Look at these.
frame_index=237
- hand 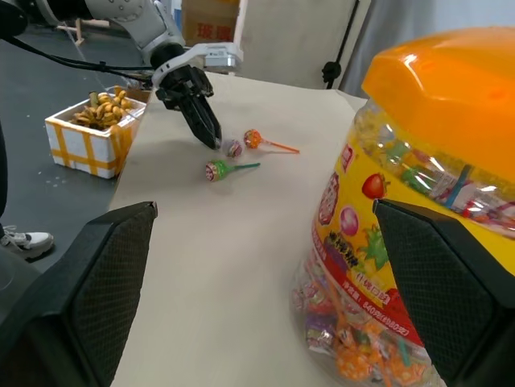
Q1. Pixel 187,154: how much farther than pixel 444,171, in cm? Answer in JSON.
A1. {"estimate_cm": 30}

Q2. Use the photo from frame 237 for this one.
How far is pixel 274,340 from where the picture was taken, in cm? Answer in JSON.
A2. {"estimate_cm": 24}

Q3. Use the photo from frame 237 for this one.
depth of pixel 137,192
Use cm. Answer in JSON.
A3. {"estimate_cm": 35}

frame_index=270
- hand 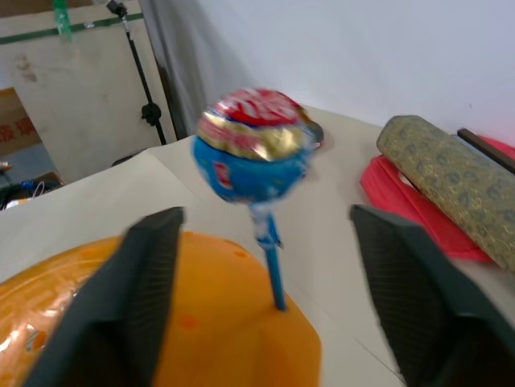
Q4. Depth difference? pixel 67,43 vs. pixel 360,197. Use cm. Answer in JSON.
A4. {"estimate_cm": 43}

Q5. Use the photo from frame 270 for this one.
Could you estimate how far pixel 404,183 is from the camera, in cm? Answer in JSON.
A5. {"estimate_cm": 41}

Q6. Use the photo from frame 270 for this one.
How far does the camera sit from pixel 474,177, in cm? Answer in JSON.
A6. {"estimate_cm": 34}

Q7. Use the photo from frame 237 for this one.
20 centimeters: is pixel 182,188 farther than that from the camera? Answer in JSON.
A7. {"estimate": true}

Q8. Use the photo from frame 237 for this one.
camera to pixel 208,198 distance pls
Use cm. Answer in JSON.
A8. {"estimate_cm": 36}

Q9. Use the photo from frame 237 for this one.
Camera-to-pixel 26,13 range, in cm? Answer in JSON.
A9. {"estimate_cm": 33}

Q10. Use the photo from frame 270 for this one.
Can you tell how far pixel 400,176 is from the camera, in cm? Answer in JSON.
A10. {"estimate_cm": 42}

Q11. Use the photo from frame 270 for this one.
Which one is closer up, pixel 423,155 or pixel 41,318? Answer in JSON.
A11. {"estimate": "pixel 41,318"}

